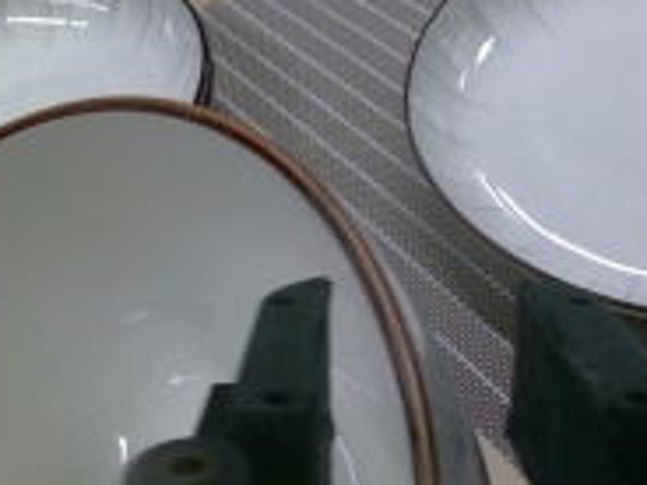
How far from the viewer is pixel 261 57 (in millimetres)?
333

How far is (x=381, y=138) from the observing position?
289mm

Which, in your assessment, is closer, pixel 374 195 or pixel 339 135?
pixel 374 195

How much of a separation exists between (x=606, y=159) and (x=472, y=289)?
65mm

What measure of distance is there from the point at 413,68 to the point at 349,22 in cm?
8.6

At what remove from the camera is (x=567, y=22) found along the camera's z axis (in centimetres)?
28.8

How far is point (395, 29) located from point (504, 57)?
0.061 metres

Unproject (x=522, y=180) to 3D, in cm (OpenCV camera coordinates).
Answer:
(6.6, -2.0, 25.1)

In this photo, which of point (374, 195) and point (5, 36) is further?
point (5, 36)

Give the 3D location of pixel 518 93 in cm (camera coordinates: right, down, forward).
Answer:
(7.0, -5.3, 27.4)

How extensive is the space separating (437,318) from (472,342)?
0.014 m

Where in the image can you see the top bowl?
(36,455)

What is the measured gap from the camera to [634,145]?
0.254 m

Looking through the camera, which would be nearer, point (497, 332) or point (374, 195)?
point (497, 332)

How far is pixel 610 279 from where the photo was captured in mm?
218

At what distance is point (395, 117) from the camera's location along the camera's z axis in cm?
29.4

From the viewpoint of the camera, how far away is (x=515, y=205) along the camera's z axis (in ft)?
0.804

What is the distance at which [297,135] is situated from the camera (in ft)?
0.984
